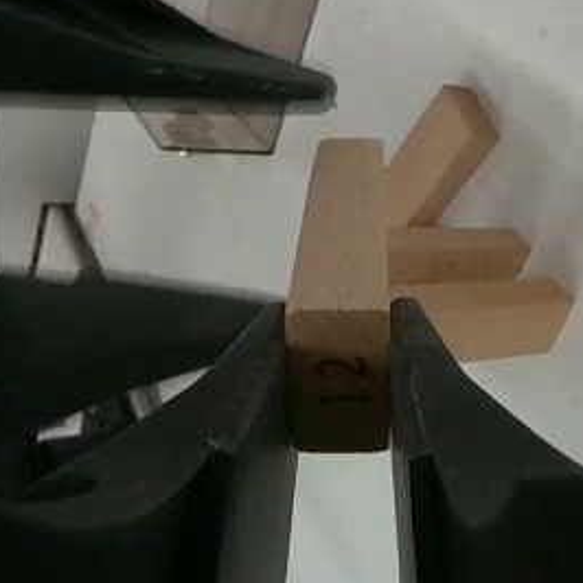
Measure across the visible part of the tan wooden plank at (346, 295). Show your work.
Real size ~ 1.4 cm
Opposite edges: (290, 295), (386, 295)
Apparent size = 386 - 290 = 96 px
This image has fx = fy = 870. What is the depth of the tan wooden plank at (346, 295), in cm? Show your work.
Depth = focal length * real size / apparent size = 870 * 1.4 / 96 = 12.7 cm
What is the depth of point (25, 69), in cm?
14.3
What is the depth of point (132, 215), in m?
0.681
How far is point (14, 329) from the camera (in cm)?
17.7
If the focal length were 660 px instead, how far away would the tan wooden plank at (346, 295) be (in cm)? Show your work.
Depth = focal length * real size / apparent size = 660 * 1.4 / 96 = 9.6 cm
